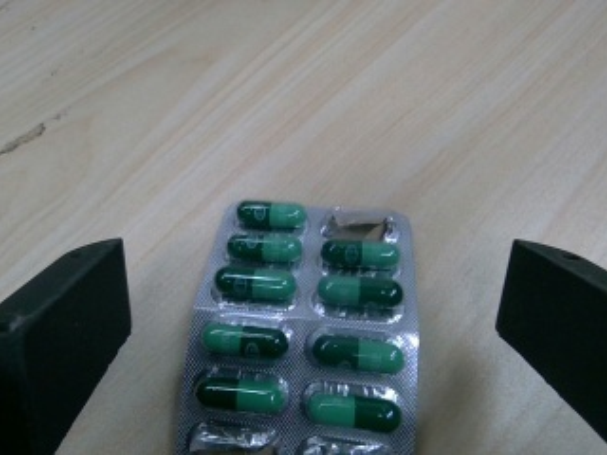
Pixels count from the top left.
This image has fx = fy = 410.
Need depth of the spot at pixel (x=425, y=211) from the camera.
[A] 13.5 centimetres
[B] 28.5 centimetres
A

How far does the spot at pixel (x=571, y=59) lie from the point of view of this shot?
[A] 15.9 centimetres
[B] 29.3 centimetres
A

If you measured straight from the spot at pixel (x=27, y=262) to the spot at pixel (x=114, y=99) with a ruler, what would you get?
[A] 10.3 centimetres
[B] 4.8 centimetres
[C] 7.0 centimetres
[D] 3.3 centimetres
C

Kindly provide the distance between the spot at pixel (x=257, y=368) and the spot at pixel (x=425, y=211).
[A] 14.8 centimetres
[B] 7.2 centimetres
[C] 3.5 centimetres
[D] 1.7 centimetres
B

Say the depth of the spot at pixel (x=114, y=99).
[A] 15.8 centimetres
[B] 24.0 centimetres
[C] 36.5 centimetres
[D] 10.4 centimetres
A

